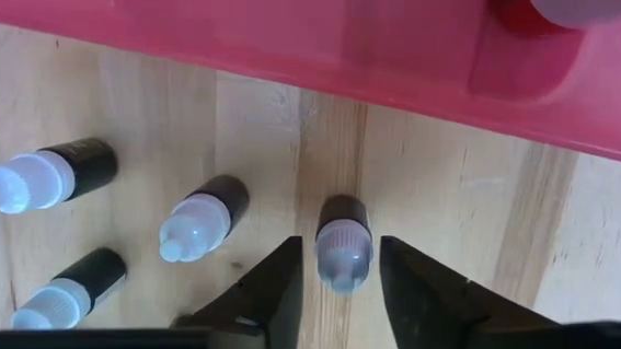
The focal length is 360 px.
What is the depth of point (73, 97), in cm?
13.3
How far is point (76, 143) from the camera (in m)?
0.127
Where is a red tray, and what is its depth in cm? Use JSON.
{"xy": [422, 56], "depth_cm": 11.9}
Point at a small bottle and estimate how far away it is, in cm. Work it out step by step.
Position in the image: (49, 175)
Endpoints: (34, 152), (49, 207)
Size in the image = √((49 − 34)² + (207 − 152)²) = 57 px
True size ≈ 1.8 cm
Depth = focal length × true size / size in the image = 360 × 1.8 / 57 = 11.4 cm
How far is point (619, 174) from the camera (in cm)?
12.6
